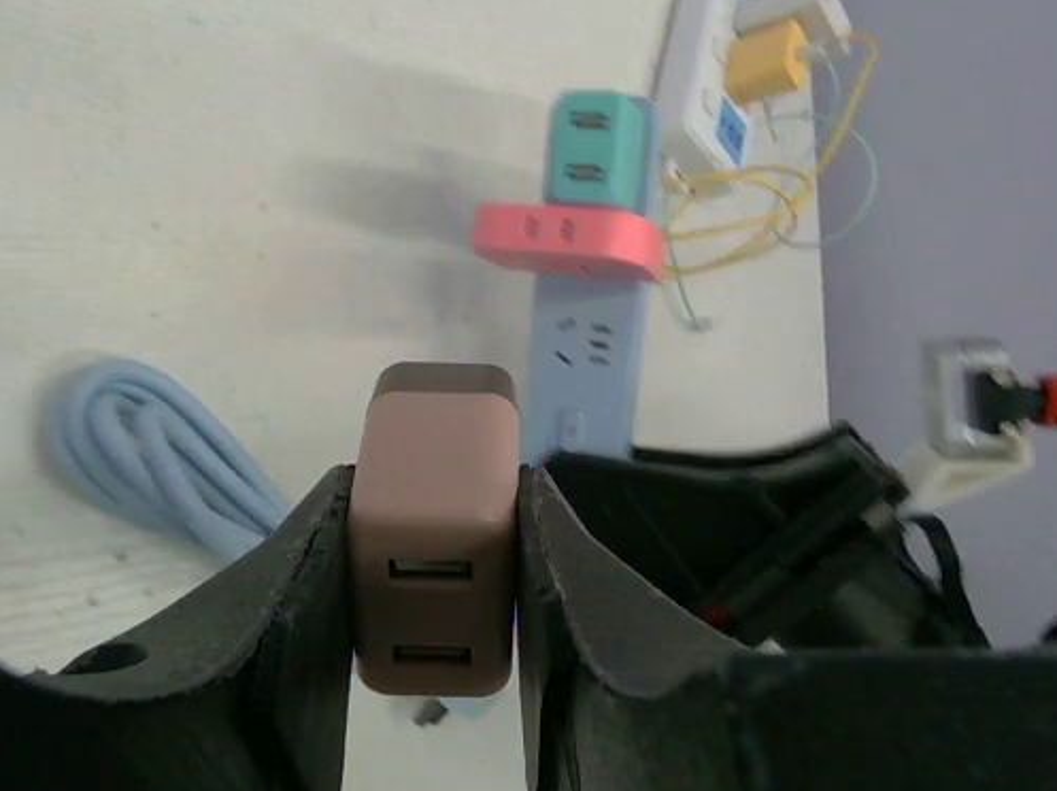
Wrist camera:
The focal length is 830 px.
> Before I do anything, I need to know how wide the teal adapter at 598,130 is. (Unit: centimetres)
Probably around 3.4 centimetres.
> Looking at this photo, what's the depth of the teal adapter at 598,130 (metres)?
Its depth is about 0.284 metres.
